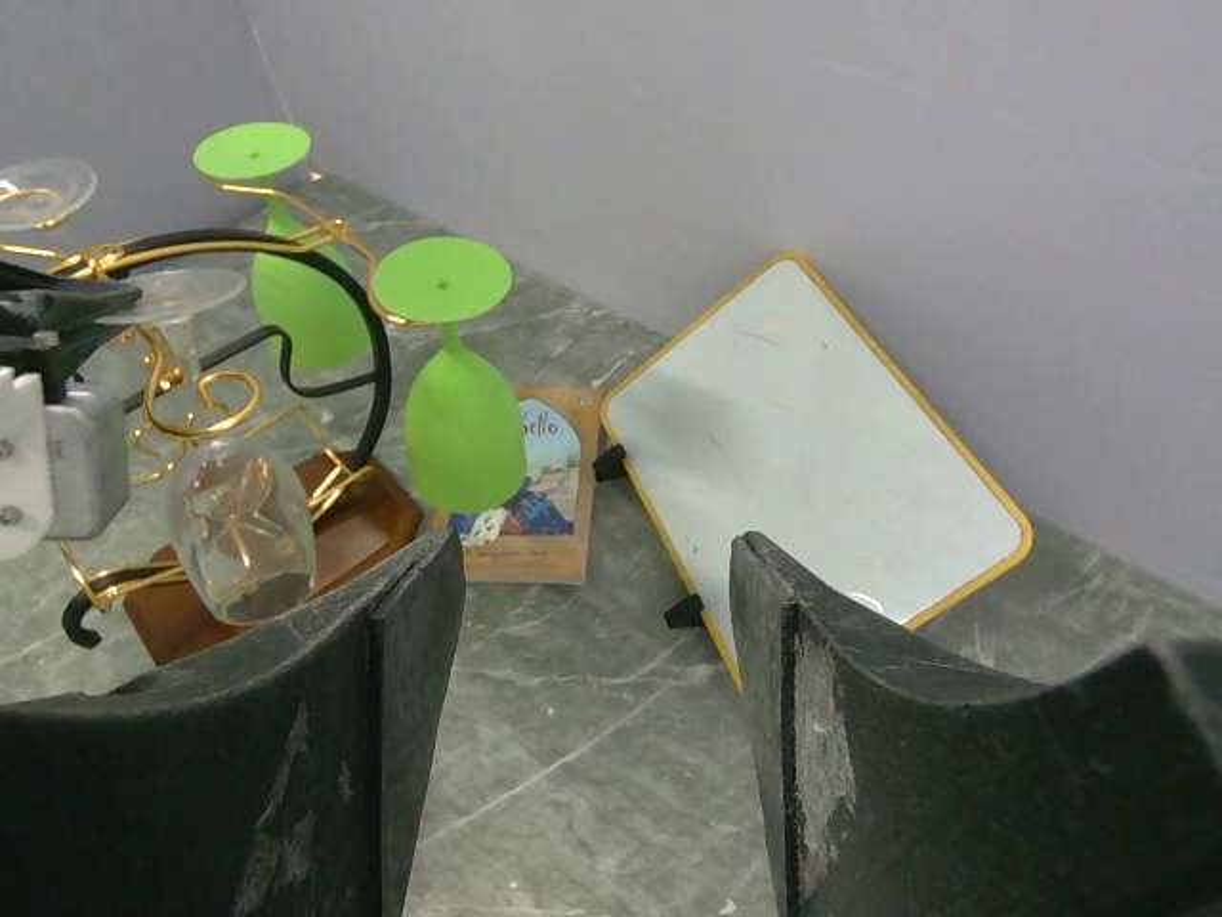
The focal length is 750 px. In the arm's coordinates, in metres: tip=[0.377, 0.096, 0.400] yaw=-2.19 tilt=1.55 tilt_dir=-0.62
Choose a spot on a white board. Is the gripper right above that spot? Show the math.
White board: at (774, 425)
Going straight down, the gripper lands at: (629, 877)
Error right in the image ≈ 0.108 m
Error up in the image ≈ 0.282 m
Image right, in the arm's axes = (cos(yaw), sin(yaw)) = (cos(-2.19), sin(-2.19)) = (-0.580, -0.814)
Image up, in the arm's axes = (-sin(yaw), cos(yaw)) = (0.814, -0.580)
Move = error right × image right + error up × image up = 0.108 × (-0.580, -0.814) + 0.282 × (0.814, -0.580) = (0.167, -0.251) m
Goal = tip + move = (0.377, 0.096) + (0.167, -0.251) = (0.544, -0.155) m
Length of the move = √(0.167² + (-0.251)²) = 0.301 m
Lined up (within 0.02 m)? 0.301 ≥ 0.02, so no
